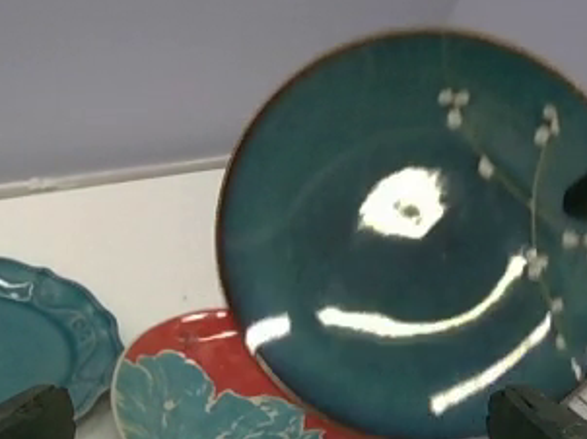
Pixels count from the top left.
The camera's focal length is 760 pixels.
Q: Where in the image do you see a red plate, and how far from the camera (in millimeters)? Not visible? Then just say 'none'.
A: (x=238, y=422), 563 mm
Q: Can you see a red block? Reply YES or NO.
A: NO
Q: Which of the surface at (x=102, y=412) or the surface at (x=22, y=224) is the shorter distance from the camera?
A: surface at (x=102, y=412)
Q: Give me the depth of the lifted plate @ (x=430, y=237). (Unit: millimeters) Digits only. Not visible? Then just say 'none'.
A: 398
